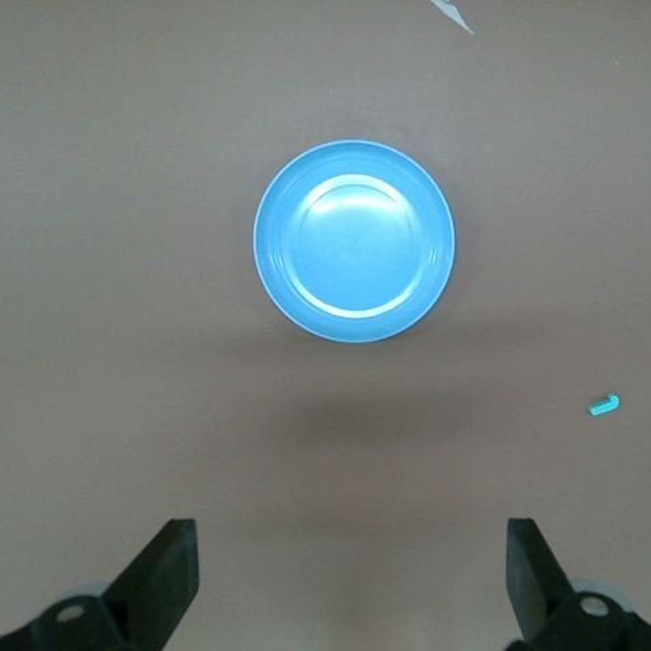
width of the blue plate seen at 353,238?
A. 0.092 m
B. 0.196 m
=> B
